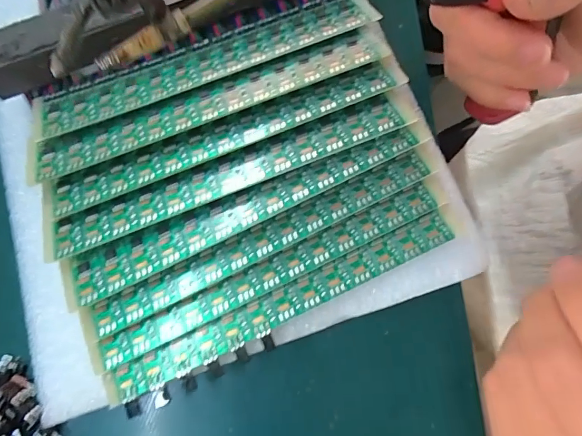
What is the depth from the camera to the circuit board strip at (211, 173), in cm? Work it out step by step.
Opposite edges: (53, 247), (397, 112)
Actual size across the line of sight ≈ 15.7 cm
Apparent size = √((397 - 53)² + (247 - 112)²) = 370 px
Focal length ≈ 400 px
Distance = focal length · actual size / apparent size = 400 · 15.7 / 370 = 17.0 cm
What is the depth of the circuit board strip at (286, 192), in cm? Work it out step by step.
Opposite edges: (75, 285), (403, 129)
Actual size across the line of sight ≈ 15.3 cm
Apparent size = √((403 - 75)² + (285 - 129)²) = 363 px
Distance = focal length · actual size / apparent size = 400 · 15.3 / 363 = 16.9 cm
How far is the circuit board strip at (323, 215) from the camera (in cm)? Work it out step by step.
Opposite edges: (96, 322), (423, 163)
Actual size across the line of sight ≈ 15.7 cm
Apparent size = √((423 - 96)² + (322 - 163)²) = 364 px
Distance = focal length · actual size / apparent size = 400 · 15.7 / 364 = 17.3 cm
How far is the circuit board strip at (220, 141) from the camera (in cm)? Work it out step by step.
Opposite edges: (54, 212), (394, 83)
Actual size across the line of sight ≈ 15.9 cm
Apparent size = √((394 - 54)² + (212 - 83)²) = 364 px
Distance = focal length · actual size / apparent size = 400 · 15.9 / 364 = 17.5 cm
